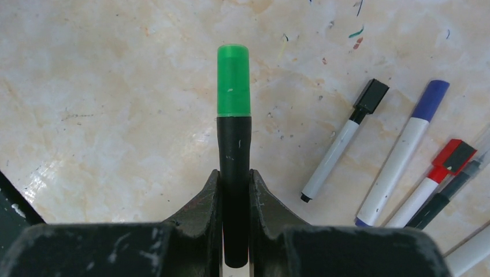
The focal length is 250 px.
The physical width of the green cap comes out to 1.4 cm.
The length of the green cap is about 3.2 cm.
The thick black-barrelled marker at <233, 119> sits 11.2 cm from the camera.
